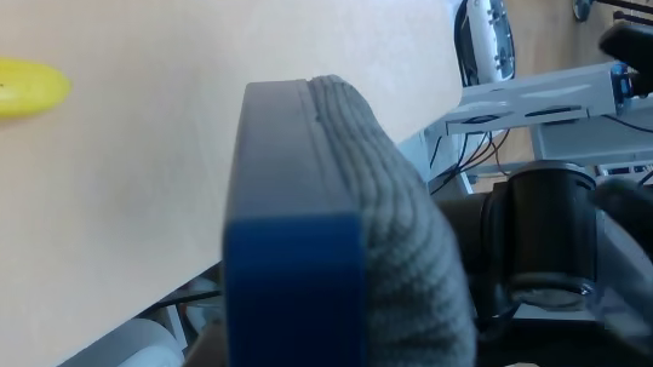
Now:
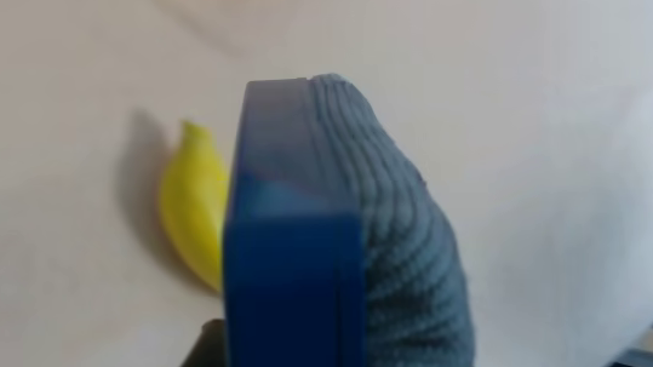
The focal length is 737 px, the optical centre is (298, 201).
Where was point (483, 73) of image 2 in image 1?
out of view
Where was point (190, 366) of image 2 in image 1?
on the gripper
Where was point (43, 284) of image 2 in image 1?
out of view
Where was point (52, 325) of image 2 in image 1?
out of view
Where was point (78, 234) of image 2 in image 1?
out of view
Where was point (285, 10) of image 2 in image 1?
out of view
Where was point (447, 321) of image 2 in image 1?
on the gripper
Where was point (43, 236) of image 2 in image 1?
out of view
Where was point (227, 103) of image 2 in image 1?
out of view
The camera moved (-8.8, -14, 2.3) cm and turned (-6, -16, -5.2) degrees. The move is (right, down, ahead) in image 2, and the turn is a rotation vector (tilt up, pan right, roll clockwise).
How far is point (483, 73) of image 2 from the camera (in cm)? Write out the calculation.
Same point in image 1: out of view, so can't triangulate
Estimated depth: about 42.4 cm
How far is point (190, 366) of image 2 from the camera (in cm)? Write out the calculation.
Same point in image 1: it moves with the camera, so can't triangulate
Estimated depth: about 10.0 cm
